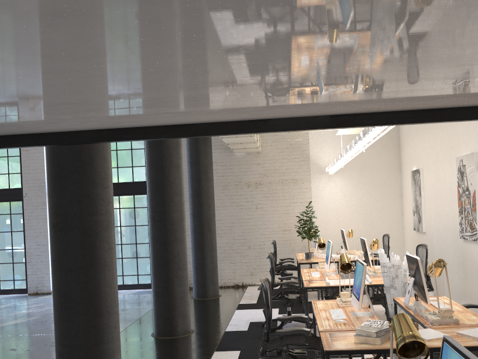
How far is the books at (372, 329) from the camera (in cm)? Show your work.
Opposite edges: (355, 329), (389, 330)
True size ≈ 25.1 cm
Size in pixels = √((389 − 355)² + (330 − 329)²) = 34 px
Focal length ≈ 520 px
Depth = focal length × true size / size in pixels = 520 × 25.1 / 34 = 383.9 cm
